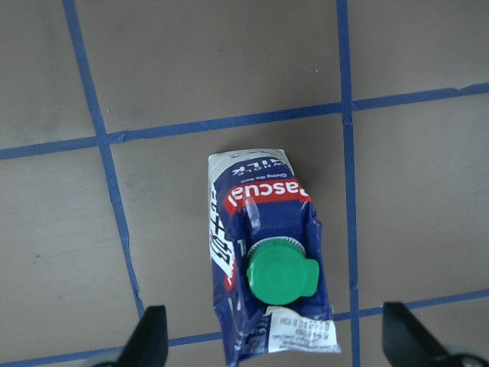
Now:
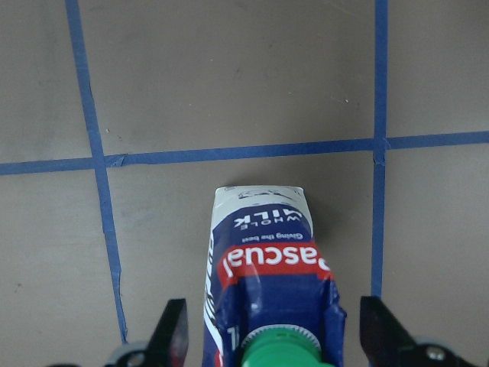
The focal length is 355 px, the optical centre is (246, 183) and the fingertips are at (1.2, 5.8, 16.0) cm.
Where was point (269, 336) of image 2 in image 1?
[267, 244]
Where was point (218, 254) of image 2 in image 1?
[222, 195]
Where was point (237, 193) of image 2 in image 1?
[229, 155]
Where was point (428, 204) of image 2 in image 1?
[390, 156]
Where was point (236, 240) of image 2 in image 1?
[236, 183]
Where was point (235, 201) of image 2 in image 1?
[229, 160]
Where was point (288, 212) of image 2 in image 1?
[274, 160]
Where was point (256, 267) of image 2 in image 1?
[253, 198]
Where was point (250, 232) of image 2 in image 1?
[246, 176]
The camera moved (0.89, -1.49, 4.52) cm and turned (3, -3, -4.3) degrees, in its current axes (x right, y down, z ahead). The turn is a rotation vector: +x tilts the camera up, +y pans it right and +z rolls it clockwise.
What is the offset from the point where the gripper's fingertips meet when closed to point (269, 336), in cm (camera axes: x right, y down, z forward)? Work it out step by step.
Match in image 1: (267, 244)
Lens distortion: small
Without the rotation = (267, 244) rotated by (-3, 3, 4.3) degrees = (281, 266)
Disparity in y = 266 − 336 = -70 px
Pixels from centre = 266 − 183 = 83 px
Depth = (focal length × move down − pixels from centre × move ahead) ÷ disparity = (355 × (-1.49) − 83 × 4.52) ÷ (-70) = (-528.95 − 375.16) ÷ (-70) = -904.11 ÷ (-70) = 12.9 cm
Right of the camera = (x − centre x) × depth ÷ focal length = (269 − 246) × 12.9 ÷ 355 = 0.8 cm
Down from the camera = (y − centre y) × depth ÷ focal length = (336 − 183) × 12.9 ÷ 355 = 5.6 cm
Offset = (right, down, depth) − fingertips = (0.8, 5.6, 12.9) − (1.2, 5.8, 16.0) = (-0.4, -0.2, -3.1) cm
Between the fingers? maybe
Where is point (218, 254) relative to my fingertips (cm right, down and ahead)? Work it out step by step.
Match in image 1: (222, 195)
Lens distortion: small
Without the rotation = (222, 195) rotated by (-3, 3, 4.3) degrees = (239, 212)
Disparity in y = 212 − 254 = -42 px
Pixels from centre = 212 − 183 = 29 px
Depth = (focal length × move down − pixels from centre × move ahead) ÷ disparity = (355 × (-1.49) − 29 × 4.52) ÷ (-42) = (-528.95 − 131.08) ÷ (-42) = -660.03 ÷ (-42) = 15.7 cm
Right of the camera = (x − centre x) × depth ÷ focal length = (218 − 246) × 15.7 ÷ 355 = -1.2 cm
Down from the camera = (y − centre y) × depth ÷ focal length = (254 − 183) × 15.7 ÷ 355 = 3.1 cm
Offset = (right, down, depth) − fingertips = (-1.2, 3.1, 15.7) − (1.2, 5.8, 16.0) = (-2.4, -2.7, -0.3) cm
Between the fingers? no
